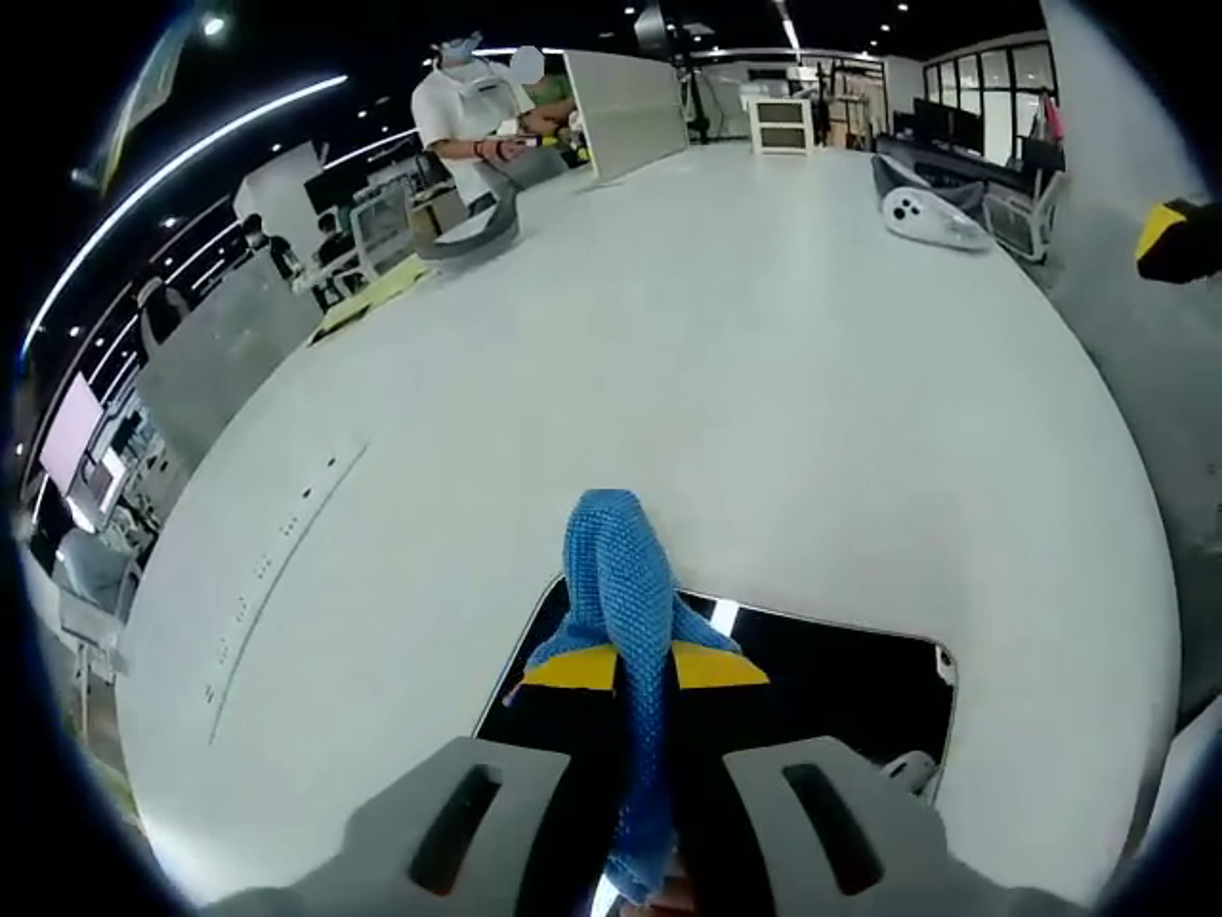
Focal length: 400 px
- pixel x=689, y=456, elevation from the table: 0 centimetres.
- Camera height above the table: 14 centimetres.
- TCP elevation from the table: 2 centimetres.
